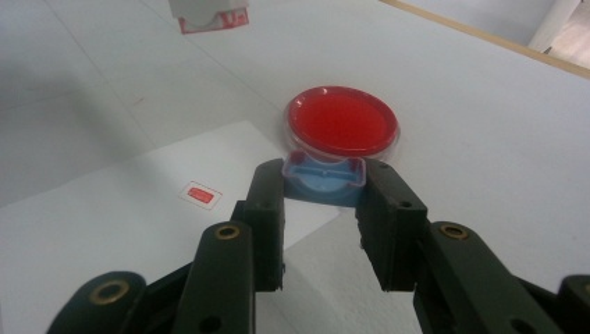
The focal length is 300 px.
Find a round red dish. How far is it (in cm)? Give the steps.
Pixel: (343, 121)
Edges: (288, 121), (397, 121)
Apparent span = 397 - 288 = 109 px
Actual span ≈ 7.3 cm
Depth = focal length · actual span / apparent span = 300 · 7.3 / 109 = 20.1 cm
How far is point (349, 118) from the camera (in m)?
0.208
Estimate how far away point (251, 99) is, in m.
0.240
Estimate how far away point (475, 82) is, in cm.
28.8
